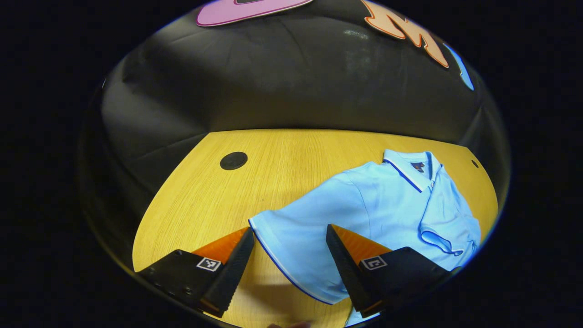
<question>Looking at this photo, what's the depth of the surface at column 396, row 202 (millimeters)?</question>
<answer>161 mm</answer>
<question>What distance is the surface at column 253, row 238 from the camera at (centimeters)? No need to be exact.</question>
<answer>13 cm</answer>
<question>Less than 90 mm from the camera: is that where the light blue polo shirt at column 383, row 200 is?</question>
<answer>no</answer>
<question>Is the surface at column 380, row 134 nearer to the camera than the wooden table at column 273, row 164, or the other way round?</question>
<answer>the wooden table at column 273, row 164</answer>
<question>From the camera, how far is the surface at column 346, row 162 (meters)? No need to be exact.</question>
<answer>0.23 m</answer>
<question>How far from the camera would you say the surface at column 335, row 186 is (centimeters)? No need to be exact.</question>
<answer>19 cm</answer>
